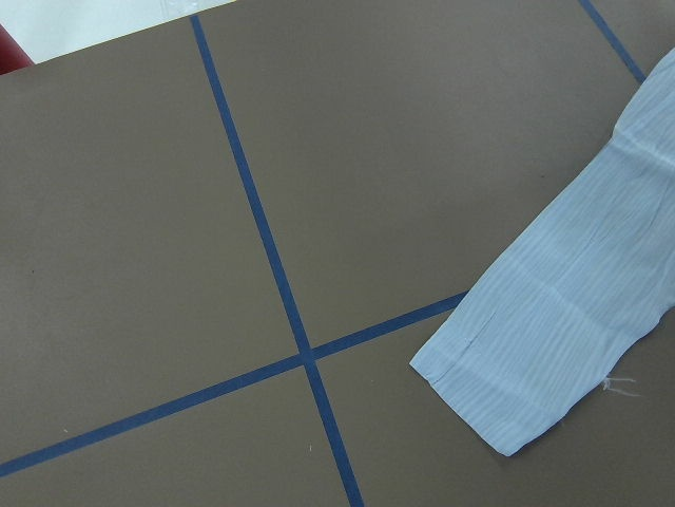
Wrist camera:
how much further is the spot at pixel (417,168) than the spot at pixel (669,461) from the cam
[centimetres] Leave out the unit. 9.7
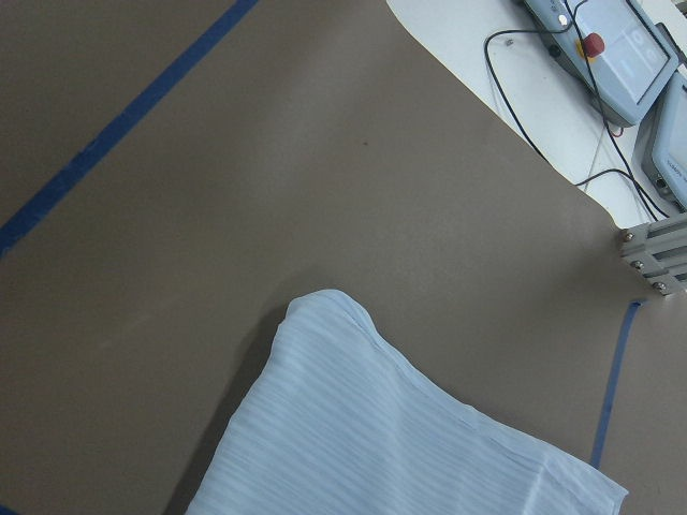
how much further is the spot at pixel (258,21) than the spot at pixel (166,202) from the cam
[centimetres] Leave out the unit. 6.0
